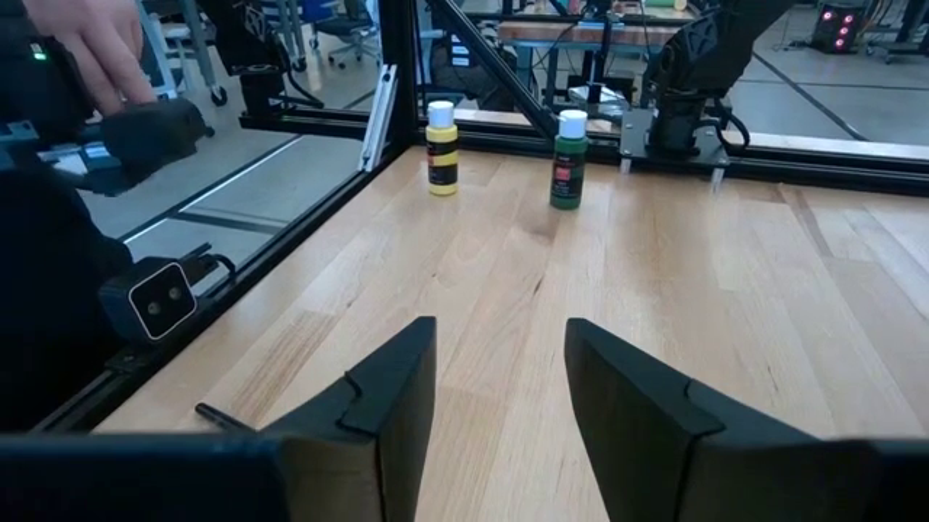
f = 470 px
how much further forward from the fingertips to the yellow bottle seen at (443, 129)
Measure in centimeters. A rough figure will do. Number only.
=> 42
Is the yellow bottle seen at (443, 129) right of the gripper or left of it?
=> left
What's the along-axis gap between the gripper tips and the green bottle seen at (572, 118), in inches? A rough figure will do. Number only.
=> 15
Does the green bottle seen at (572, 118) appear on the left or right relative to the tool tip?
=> right
